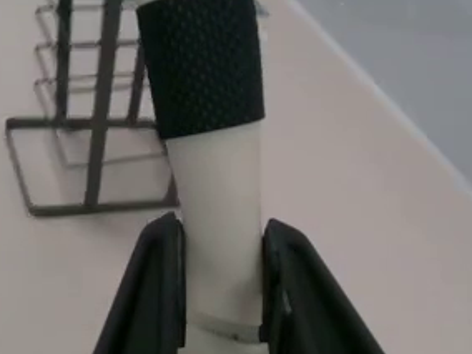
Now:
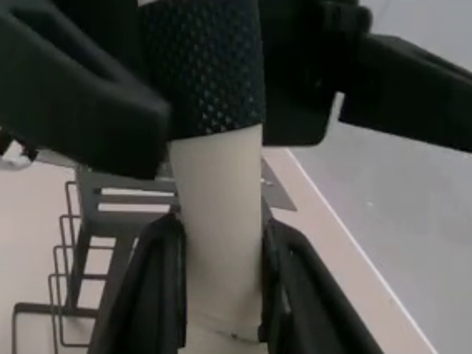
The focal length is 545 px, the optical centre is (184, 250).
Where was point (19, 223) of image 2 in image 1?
out of view
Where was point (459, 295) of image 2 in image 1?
[437, 83]
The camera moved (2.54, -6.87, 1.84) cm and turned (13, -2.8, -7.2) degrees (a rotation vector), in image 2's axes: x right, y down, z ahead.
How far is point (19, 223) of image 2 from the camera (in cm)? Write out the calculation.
Same point in image 1: out of view, so can't triangulate
Depth by eye ≈ 55.5 cm
